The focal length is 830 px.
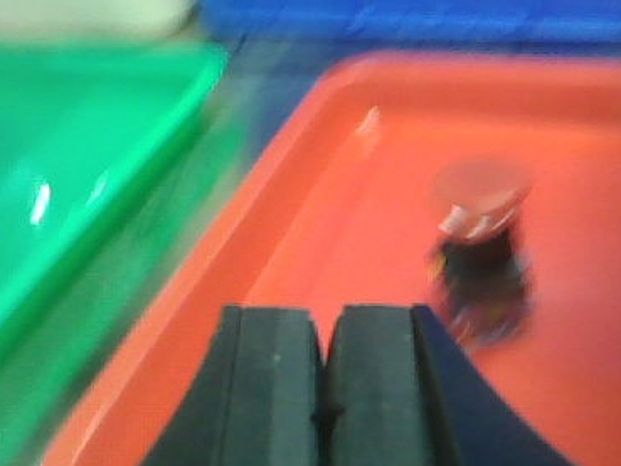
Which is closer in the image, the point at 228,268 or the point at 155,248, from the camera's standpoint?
the point at 228,268

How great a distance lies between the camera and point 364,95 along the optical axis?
0.506 metres

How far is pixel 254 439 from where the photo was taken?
89mm

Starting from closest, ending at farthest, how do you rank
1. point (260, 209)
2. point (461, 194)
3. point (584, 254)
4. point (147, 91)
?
point (461, 194) → point (584, 254) → point (260, 209) → point (147, 91)

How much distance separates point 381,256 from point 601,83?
15.7cm

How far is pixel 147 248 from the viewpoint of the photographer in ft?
1.511

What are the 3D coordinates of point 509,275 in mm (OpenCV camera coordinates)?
(81, 17, 339)

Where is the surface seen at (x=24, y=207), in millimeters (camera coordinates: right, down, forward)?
(-176, -16, 516)

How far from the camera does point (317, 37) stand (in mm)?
619

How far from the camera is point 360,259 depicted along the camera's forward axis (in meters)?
0.417

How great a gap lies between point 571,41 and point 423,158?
0.152m

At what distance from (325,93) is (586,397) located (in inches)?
9.54

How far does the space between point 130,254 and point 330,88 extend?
154mm

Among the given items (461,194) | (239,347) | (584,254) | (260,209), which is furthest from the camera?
(260,209)

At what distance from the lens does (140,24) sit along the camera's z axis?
667mm

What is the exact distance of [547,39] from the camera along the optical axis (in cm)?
54.3

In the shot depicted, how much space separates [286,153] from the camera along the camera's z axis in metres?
0.454

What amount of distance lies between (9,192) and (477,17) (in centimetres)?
33.2

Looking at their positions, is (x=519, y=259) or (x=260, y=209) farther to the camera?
(x=260, y=209)

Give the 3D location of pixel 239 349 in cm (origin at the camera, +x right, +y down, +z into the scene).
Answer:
(-0.9, 1.4, 10.5)

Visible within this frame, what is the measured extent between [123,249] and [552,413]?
9.68 inches

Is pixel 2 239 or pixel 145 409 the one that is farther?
pixel 2 239

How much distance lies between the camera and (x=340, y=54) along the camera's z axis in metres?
0.592
